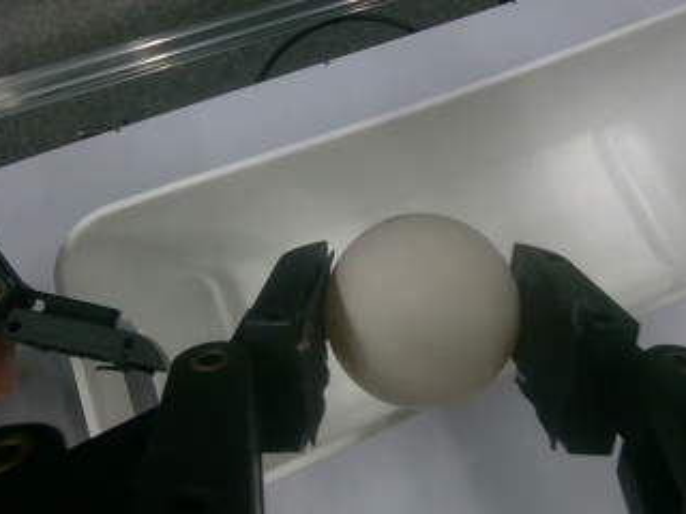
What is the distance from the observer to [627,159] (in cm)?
24.7

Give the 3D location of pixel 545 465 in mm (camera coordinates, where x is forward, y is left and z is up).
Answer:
(215, -97, -100)

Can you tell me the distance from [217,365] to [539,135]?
22.6 centimetres

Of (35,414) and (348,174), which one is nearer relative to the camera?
(348,174)

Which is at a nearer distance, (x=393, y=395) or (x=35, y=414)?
(x=393, y=395)

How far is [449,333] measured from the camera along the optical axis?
0.086m

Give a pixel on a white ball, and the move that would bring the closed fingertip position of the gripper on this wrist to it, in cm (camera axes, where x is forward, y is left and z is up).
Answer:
[423,309], offset (-2.5, 0.1, -0.3)

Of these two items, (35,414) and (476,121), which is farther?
(35,414)

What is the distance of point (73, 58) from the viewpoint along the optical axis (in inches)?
46.04

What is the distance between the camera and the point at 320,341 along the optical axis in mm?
90

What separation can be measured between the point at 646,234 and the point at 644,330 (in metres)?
0.052

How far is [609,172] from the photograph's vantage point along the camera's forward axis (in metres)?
0.248

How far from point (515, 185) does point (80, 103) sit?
1.199m

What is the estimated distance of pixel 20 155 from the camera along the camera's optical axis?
3.685ft

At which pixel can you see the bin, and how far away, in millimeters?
(562, 138), 251 millimeters

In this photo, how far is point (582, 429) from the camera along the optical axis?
7.4 cm

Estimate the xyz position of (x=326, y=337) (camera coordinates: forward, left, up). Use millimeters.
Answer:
(96, 3, -16)

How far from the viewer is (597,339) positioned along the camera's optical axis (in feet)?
0.226

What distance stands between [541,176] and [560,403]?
202 millimetres
